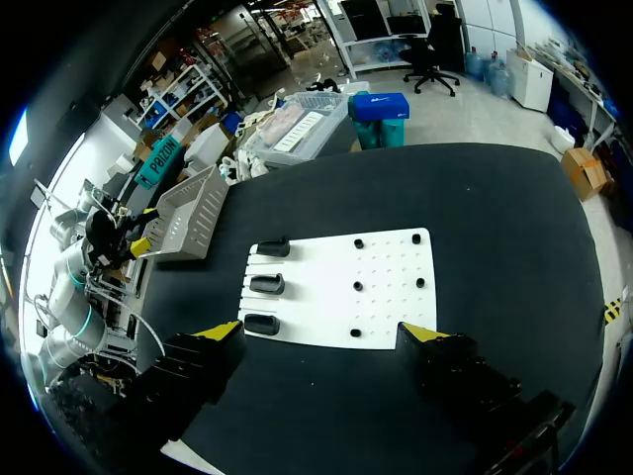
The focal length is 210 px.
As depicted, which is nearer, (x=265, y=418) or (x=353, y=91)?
(x=265, y=418)

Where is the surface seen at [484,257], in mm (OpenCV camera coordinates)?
(222, 13, 220)

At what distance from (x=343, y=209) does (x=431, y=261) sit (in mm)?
164

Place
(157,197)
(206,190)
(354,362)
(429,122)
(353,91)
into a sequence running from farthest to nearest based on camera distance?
(429,122), (353,91), (157,197), (206,190), (354,362)

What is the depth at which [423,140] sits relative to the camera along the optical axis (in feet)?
4.19

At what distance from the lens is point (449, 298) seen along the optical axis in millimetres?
222

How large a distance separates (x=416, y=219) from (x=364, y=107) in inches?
41.32

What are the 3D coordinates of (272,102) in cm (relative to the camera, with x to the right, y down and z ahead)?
(-31.8, -96.2, 110.3)

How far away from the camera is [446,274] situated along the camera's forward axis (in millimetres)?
235

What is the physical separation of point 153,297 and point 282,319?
49.7cm

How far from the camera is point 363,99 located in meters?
1.02

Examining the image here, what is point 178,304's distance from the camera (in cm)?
41.1

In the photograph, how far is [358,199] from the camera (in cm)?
33.5

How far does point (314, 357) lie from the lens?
0.26m

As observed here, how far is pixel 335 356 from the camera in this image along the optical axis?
24.7 centimetres

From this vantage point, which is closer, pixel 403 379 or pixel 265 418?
pixel 403 379

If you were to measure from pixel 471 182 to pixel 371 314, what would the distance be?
0.878 feet
